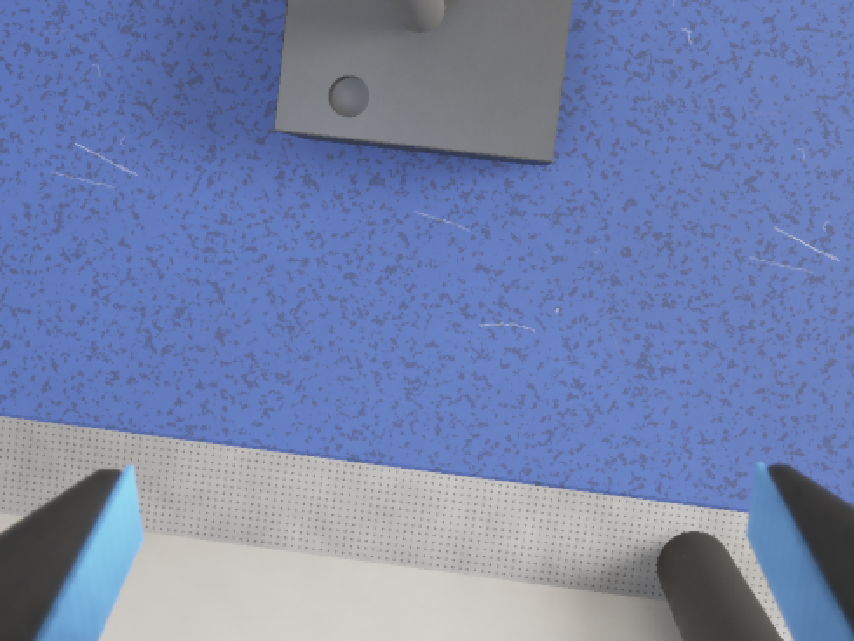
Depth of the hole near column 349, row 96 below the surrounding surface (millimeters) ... 6 millimetres
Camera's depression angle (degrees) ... 82 deg
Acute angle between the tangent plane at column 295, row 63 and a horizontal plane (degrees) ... 0 deg
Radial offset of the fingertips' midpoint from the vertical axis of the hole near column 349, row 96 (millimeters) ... 78 millimetres
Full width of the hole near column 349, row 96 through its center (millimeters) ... 14 millimetres
